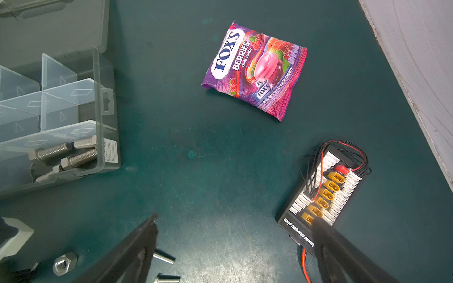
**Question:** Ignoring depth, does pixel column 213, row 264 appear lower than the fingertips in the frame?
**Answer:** Yes.

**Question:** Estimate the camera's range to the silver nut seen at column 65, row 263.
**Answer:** The camera is 9.2 in from the silver nut seen at column 65, row 263.

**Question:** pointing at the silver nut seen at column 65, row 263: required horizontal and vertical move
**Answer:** Translate 9.7 in left and 6.8 in down.

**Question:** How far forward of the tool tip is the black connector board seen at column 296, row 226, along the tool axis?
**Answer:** 3.4 in ahead.

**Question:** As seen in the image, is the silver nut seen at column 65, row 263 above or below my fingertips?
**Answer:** The silver nut seen at column 65, row 263 appears below the fingertips in the image.

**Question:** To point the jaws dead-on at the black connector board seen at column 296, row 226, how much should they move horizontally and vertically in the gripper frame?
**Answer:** In the gripper's frame, pointing the fingers straight at the black connector board seen at column 296, row 226 calls for a shift of 3.5 in right and 4.7 in down.

